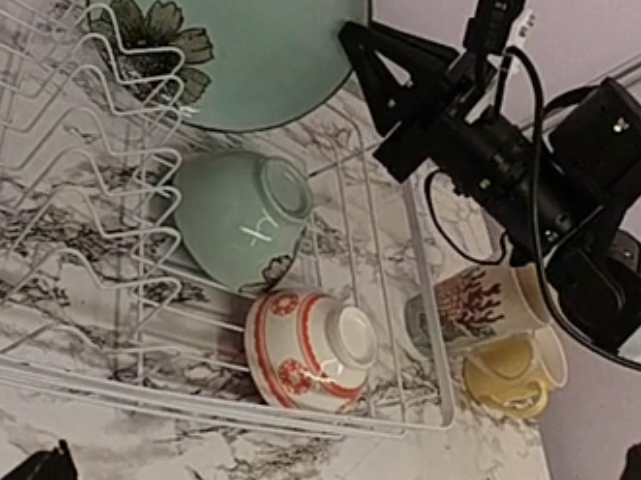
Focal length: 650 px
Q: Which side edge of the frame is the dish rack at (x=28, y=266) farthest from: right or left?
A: Right.
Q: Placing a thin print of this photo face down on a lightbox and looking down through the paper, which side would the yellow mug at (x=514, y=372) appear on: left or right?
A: Left.
